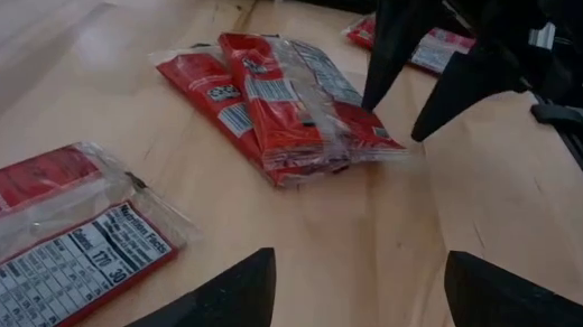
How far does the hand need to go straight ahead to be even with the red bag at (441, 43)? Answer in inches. 14 in.
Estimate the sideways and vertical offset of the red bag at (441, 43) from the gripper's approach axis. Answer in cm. Shift 11 cm right and 9 cm up.
